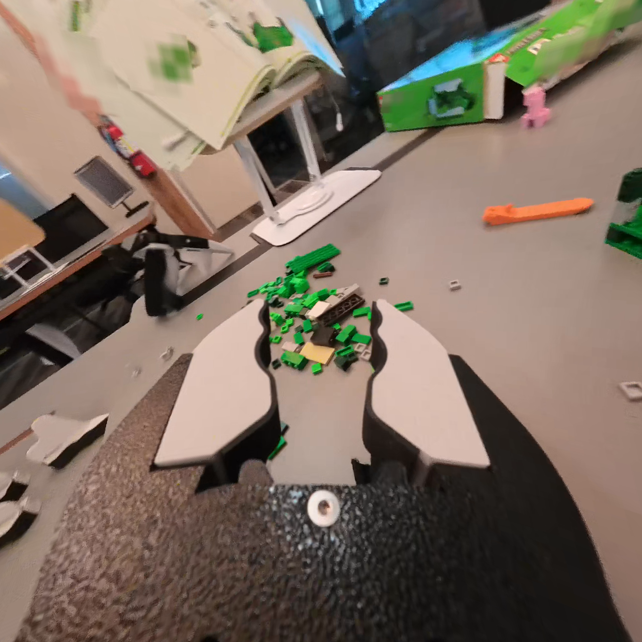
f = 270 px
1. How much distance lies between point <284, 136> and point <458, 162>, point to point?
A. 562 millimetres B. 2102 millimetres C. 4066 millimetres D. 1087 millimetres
C. 4066 millimetres
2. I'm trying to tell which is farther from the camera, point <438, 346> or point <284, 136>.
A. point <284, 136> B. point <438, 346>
A. point <284, 136>
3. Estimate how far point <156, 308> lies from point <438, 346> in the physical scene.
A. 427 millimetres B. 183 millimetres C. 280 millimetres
A. 427 millimetres
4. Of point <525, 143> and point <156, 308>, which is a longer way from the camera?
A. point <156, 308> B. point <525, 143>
A. point <156, 308>
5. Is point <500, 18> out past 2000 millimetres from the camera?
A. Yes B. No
B. No
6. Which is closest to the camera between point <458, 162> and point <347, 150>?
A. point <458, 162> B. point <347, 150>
A. point <458, 162>
